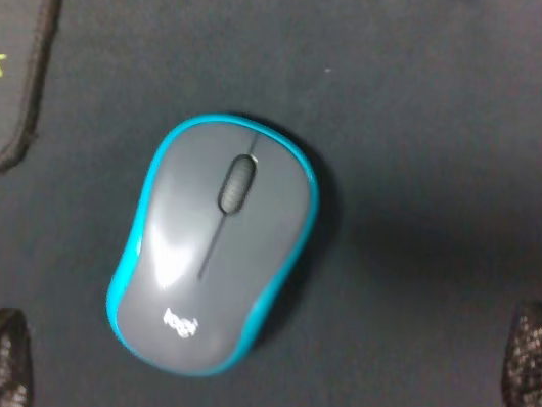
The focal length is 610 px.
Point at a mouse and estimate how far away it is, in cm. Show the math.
Location: (228, 204)
Edges: (172, 372), (256, 122)
Span in pixels = √((256 - 172)² + (372 - 122)²) = 264 px
True span ≈ 9.2 cm
Distance from the camera = focal length × true span / span in pixels = 610 × 9.2 / 264 = 21.3 cm
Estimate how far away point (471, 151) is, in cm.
22.2
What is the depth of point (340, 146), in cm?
22.5
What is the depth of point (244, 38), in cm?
21.9
